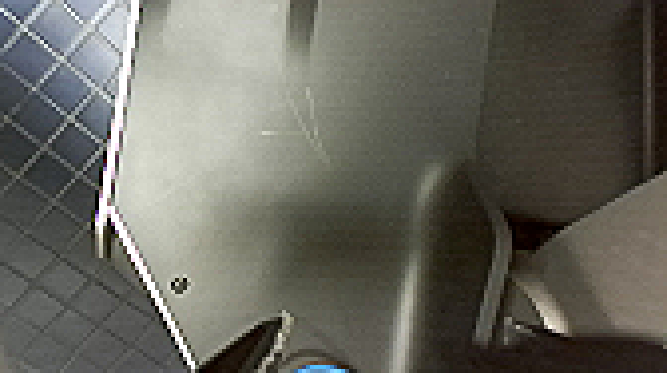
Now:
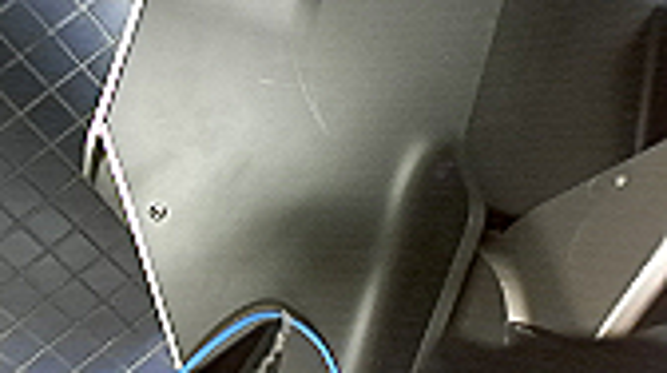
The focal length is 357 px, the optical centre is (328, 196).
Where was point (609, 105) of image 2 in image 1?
[612, 89]
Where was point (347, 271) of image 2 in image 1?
[376, 309]
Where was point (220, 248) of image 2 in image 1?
[246, 308]
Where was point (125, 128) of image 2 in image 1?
[133, 208]
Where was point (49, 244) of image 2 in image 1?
[67, 299]
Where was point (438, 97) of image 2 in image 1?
[442, 118]
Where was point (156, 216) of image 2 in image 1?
[178, 288]
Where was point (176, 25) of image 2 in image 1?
[167, 92]
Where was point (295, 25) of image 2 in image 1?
[288, 70]
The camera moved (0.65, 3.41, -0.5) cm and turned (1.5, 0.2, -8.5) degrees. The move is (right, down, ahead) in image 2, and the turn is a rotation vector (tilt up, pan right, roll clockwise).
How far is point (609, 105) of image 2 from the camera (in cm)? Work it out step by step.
In image 1: (612, 89)
Lens distortion: small
Corrected for the turn = (612, 89) rotated by (-1.5, -0.2, 8.5) degrees = (620, 142)
Shift in y = 142 - 105 = 37 px
Pixels from centre = 142 - 196 = -54 px
Depth = (focal length * move down - pixels from centre * move ahead) / shift = (357 * 3.41 - (-54) * (-0.5)) / 37 = (1217.37 - 27) / 37 = 1190.37 / 37 = 32.2 cm
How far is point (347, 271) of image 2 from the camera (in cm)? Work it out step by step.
In image 1: (376, 309)
Lens distortion: small
Corrected for the turn = (376, 309) rotated by (-1.5, -0.2, 8.5) degrees = (357, 325)
Shift in y = 325 - 271 = 54 px
Pixels from centre = 325 - 196 = 129 px
Depth = (focal length * move down - pixels from centre * move ahead) / shift = (357 * 3.41 - 129 * (-0.5)) / 54 = (1217.37 - (-64.5)) / 54 = 1281.87 / 54 = 23.7 cm
